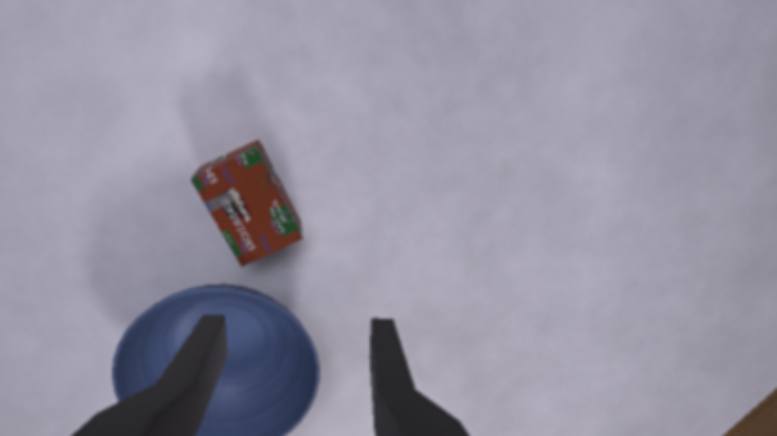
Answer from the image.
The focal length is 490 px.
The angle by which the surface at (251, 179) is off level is 0 degrees.
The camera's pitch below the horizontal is 67 degrees.
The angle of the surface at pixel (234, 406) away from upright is 40 degrees.
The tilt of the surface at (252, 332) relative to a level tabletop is 1 degree.
